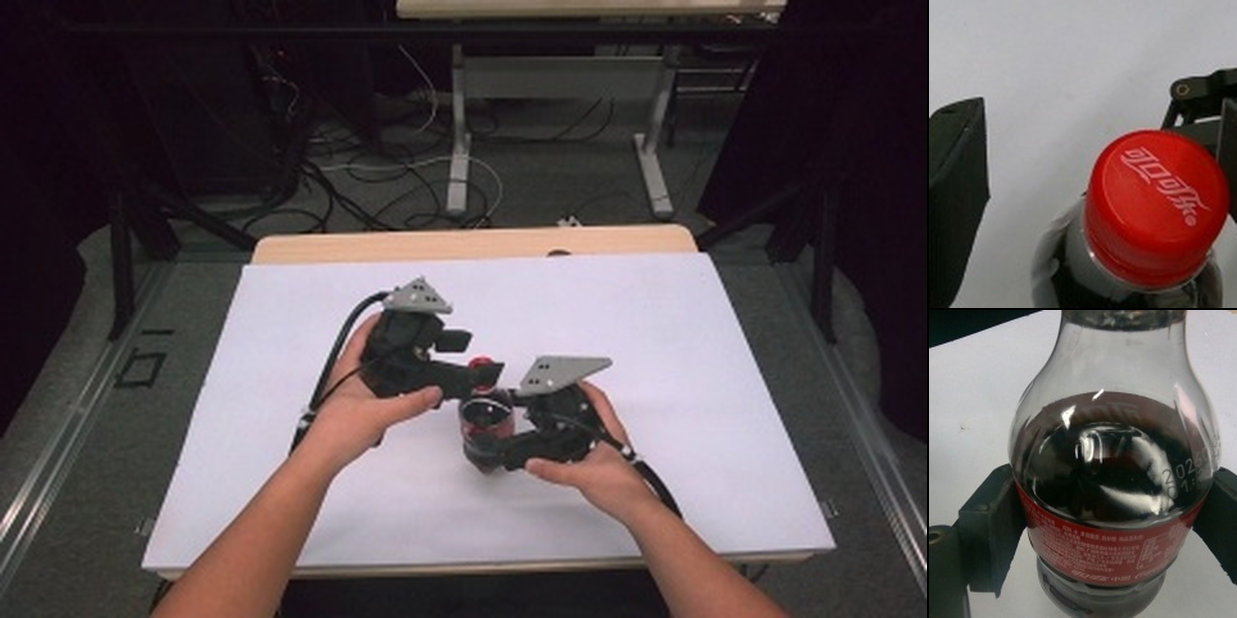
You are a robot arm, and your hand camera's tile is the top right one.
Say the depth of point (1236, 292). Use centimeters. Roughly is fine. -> 30 centimeters from the camera.
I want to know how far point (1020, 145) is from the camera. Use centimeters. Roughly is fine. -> Maybe 33 centimeters.
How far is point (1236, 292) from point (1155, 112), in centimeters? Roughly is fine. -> Looks like 15 centimeters.
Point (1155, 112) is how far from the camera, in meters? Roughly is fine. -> Point (1155, 112) sits about 0.37 meters away.
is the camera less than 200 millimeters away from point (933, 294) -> Yes
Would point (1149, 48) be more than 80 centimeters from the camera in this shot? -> No
